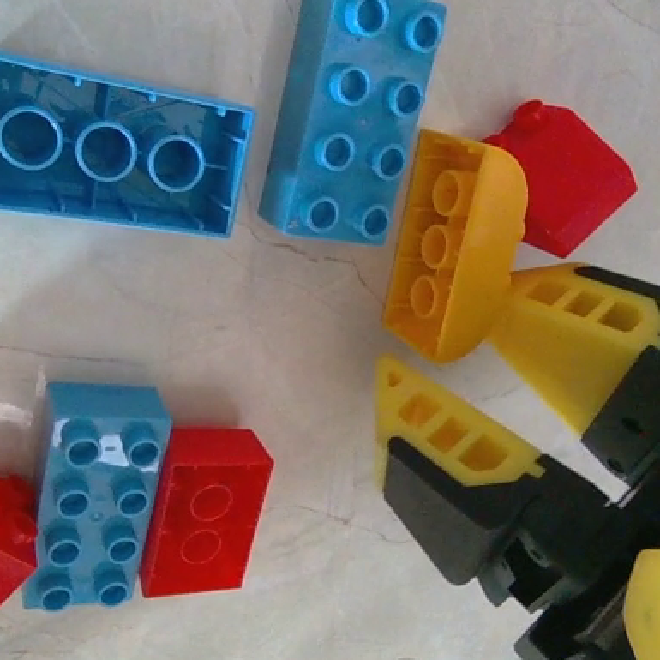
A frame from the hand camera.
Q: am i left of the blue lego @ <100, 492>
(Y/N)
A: N
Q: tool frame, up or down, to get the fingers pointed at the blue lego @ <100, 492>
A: down
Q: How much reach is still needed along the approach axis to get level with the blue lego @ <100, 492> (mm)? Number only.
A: 78
